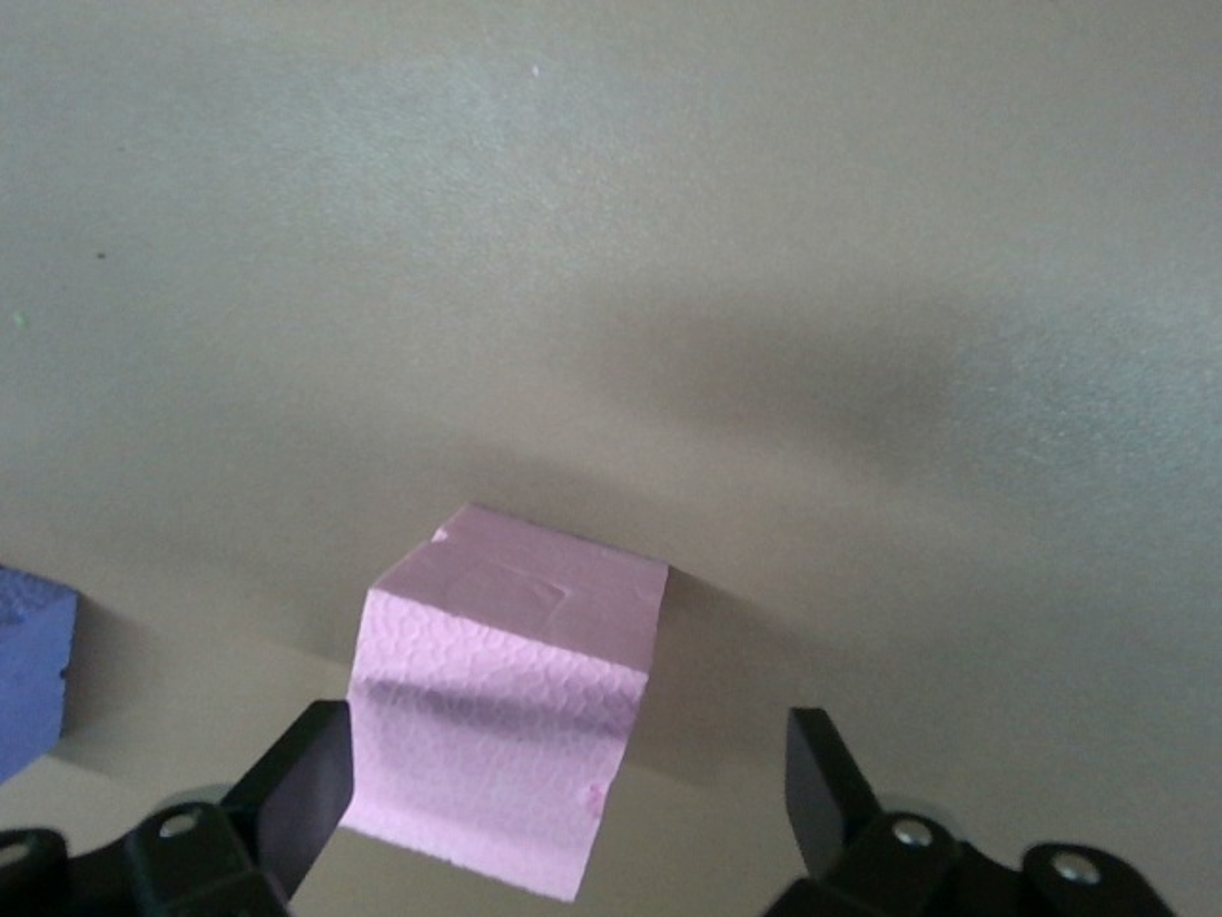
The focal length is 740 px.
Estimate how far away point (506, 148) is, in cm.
18.3
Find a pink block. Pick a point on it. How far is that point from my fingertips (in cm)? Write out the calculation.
Where the fingertips would meet: at (570, 746), depth ≈ 16.4 cm
Pink block: at (506, 635), depth ≈ 14.7 cm
Ahead = object depth − fingertip depth = 14.7 − 16.4 = -1.7 cm
Right of the fingertips ≈ -1.2 cm
Down from the fingertips ≈ -2.9 cm
Straight-line distance = √(ahead² + right² + down²) = √((-1.7)² + (-1.2)² + (-2.9)²) = 3.6 cm
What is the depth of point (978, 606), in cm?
19.7
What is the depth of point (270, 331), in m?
0.202
